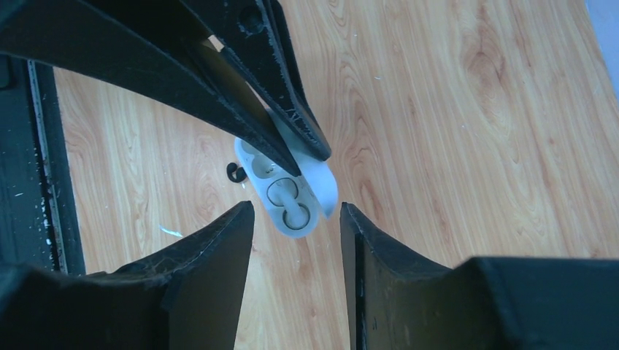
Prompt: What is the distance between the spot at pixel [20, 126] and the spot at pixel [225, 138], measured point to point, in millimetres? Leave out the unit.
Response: 266

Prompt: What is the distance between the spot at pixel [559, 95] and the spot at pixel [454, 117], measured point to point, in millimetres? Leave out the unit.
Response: 142

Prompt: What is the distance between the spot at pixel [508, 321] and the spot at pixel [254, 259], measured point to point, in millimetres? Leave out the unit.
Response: 375

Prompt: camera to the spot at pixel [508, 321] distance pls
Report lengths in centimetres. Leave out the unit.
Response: 3.0

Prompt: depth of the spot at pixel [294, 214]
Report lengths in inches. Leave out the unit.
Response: 6.3

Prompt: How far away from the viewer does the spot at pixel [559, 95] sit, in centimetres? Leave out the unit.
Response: 40.2

